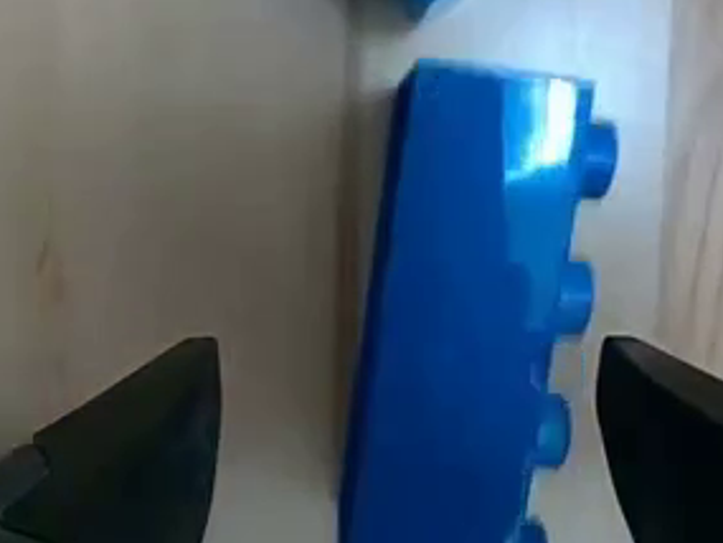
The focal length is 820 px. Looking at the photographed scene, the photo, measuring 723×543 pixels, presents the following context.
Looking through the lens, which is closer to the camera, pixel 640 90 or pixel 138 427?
pixel 138 427

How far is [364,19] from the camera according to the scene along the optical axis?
0.12 meters

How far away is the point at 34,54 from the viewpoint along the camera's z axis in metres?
0.12

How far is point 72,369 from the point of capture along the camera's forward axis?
122 mm

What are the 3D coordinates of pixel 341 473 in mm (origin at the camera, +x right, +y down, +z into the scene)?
(-3, 27, 113)

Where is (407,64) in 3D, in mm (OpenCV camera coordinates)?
(6, -29, 116)

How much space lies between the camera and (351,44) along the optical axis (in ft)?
0.38

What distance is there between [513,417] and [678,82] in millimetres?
55

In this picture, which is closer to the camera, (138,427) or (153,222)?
(138,427)

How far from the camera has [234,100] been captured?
117 millimetres

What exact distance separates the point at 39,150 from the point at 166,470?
57 mm

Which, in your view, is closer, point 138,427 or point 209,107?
point 138,427

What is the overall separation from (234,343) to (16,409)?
35 millimetres

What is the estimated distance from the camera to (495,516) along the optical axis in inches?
3.83

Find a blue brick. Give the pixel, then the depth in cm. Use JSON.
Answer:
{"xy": [470, 359], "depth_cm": 9.3}

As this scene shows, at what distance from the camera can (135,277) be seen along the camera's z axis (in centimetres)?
12.0

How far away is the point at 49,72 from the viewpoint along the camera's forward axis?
0.12 m
